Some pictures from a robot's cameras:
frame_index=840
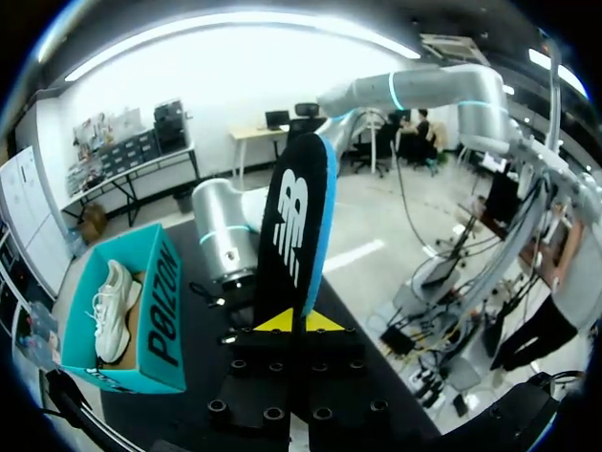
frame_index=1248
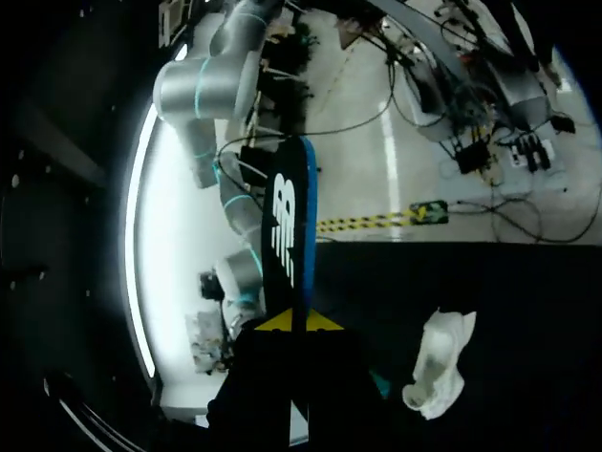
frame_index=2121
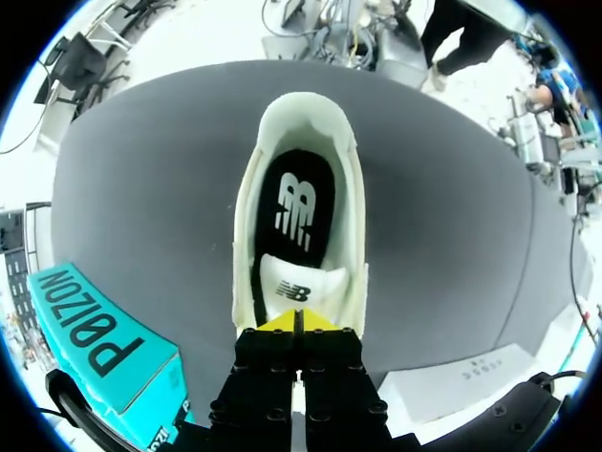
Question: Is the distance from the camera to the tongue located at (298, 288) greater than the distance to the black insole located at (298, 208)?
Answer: No.

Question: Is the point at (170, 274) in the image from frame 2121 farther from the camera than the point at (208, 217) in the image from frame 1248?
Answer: No.

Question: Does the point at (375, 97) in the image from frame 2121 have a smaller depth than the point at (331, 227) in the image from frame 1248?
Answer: Yes.

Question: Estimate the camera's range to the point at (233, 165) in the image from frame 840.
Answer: 2.81 m.

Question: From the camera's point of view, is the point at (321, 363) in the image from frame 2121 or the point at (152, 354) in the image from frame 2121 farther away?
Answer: The point at (152, 354) in the image from frame 2121.

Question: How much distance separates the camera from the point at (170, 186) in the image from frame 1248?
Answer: 2.56 m.

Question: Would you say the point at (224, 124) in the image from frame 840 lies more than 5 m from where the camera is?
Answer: No.

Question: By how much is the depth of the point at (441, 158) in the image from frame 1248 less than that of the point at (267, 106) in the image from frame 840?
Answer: 1.60 m.

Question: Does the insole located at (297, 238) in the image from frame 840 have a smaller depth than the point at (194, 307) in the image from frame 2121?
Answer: Yes.

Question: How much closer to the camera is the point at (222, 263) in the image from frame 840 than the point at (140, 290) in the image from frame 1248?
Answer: 1.95 m.

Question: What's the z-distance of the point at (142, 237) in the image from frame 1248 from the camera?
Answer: 2.35 m.

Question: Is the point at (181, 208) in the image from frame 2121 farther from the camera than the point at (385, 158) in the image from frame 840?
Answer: No.

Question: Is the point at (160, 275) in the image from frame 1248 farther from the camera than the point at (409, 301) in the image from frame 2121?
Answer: Yes.

